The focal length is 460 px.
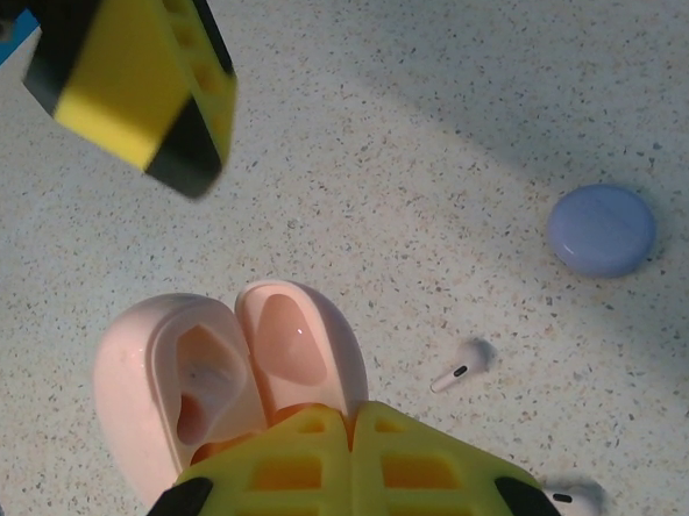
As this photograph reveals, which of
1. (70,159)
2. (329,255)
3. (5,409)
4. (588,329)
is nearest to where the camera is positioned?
(588,329)

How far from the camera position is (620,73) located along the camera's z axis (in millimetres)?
270

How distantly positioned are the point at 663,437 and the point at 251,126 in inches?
12.70

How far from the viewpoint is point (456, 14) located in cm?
32.6

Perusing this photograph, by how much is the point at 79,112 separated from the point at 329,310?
8.8 cm

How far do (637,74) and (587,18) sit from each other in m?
0.055

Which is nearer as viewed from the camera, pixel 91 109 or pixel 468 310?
pixel 91 109

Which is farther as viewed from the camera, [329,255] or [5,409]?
[5,409]

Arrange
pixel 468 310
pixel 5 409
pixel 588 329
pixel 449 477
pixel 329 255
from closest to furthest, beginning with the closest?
1. pixel 449 477
2. pixel 588 329
3. pixel 468 310
4. pixel 329 255
5. pixel 5 409

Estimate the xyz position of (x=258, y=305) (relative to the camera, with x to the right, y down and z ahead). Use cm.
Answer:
(-1.6, 0.9, 8.4)

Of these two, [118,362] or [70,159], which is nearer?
[118,362]

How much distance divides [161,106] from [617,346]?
0.741 ft

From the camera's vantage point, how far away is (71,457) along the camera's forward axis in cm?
30.6

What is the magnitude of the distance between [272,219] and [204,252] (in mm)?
57

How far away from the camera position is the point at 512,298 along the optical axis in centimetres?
24.7

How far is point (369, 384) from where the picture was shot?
0.842 ft

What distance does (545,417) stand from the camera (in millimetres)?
222

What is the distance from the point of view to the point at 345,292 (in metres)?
0.281

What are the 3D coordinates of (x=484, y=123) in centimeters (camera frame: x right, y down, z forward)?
(8.9, -8.5, 28.8)

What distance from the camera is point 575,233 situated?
22.9cm

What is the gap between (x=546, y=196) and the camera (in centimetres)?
26.0

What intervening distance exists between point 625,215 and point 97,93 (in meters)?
0.229

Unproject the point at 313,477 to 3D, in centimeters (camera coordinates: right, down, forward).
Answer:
(-0.5, 3.4, 7.1)
